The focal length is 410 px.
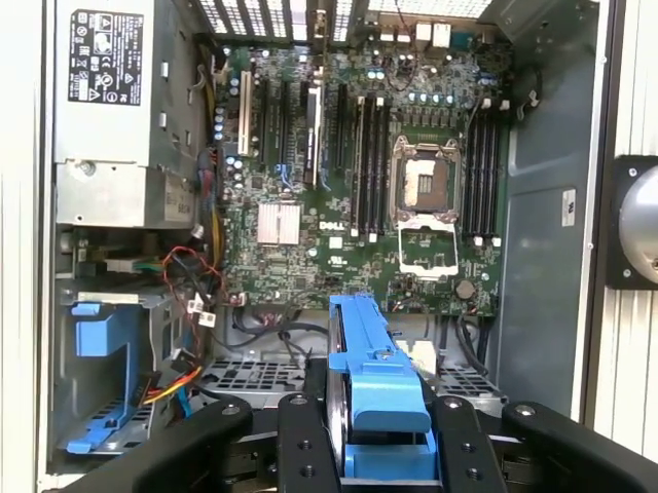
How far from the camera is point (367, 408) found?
0.098 meters

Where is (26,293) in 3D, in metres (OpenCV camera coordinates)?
(-0.219, 0.030, 0.292)

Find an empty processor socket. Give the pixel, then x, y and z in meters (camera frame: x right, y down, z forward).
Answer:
[424, 185], at (0.106, -0.074, 0.450)

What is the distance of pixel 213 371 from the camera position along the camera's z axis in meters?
0.420

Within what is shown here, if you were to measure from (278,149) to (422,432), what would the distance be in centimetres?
38.2

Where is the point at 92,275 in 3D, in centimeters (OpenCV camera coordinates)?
(-19.1, 1.9, 32.6)

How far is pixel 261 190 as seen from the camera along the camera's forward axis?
0.443 m

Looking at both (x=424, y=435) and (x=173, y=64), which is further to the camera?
(x=173, y=64)

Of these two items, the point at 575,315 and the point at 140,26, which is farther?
the point at 575,315

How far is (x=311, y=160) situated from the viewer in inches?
14.66

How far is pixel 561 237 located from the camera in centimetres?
34.9

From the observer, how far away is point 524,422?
0.102 meters

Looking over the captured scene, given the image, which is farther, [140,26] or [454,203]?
[454,203]

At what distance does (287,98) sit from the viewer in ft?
1.439

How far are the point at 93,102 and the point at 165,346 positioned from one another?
19.7cm

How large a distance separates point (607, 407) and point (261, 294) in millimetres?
446

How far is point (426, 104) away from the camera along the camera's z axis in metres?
0.446

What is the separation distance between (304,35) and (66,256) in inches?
12.22
